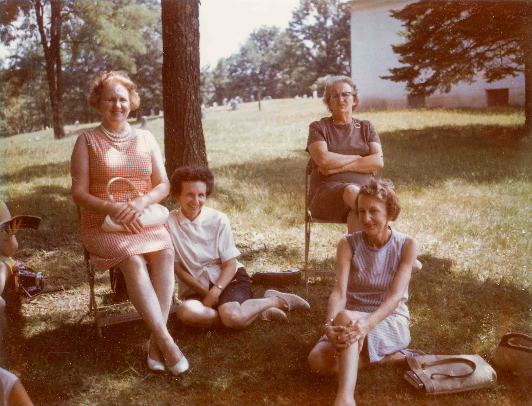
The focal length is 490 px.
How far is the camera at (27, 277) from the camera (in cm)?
393.8
